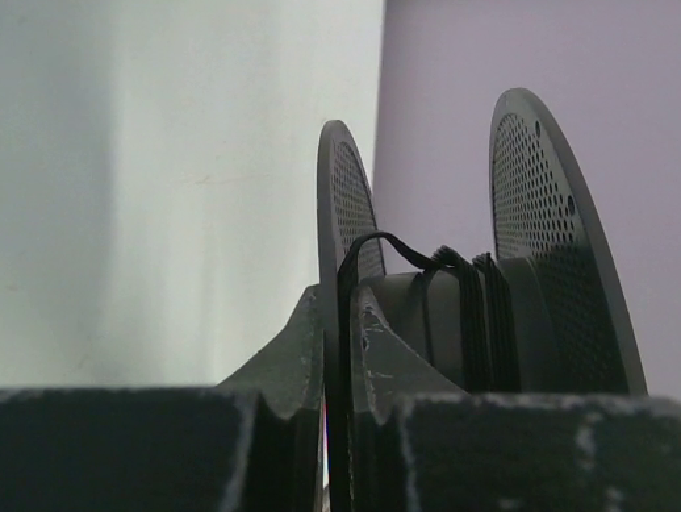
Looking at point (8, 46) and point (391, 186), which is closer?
point (8, 46)

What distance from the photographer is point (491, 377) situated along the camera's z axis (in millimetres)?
157

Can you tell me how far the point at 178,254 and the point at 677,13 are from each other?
2.207ft

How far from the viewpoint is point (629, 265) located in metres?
0.678

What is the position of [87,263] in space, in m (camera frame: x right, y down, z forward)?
(-0.147, 0.004, 0.298)

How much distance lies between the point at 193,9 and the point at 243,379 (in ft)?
1.114

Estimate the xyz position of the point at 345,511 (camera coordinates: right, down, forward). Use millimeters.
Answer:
(1, 52, 106)

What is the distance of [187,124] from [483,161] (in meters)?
0.492

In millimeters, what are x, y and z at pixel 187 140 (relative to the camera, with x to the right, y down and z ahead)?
(-109, -82, 362)

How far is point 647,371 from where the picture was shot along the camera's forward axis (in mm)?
682

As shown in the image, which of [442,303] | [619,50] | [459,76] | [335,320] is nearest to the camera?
[335,320]

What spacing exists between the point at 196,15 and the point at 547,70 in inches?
20.41

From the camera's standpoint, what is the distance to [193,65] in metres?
0.360

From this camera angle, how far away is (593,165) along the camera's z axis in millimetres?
682

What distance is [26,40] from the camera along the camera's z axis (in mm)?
248

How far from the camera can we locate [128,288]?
0.329 metres

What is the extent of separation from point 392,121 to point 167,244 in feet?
1.663

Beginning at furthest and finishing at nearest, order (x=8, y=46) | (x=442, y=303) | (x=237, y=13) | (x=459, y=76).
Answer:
(x=459, y=76) → (x=237, y=13) → (x=8, y=46) → (x=442, y=303)

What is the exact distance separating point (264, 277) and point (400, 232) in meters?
0.354

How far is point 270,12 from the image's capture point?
1.451 ft

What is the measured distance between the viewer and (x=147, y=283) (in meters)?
0.345

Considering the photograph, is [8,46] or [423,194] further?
[423,194]

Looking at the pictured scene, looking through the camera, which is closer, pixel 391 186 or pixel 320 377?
pixel 320 377
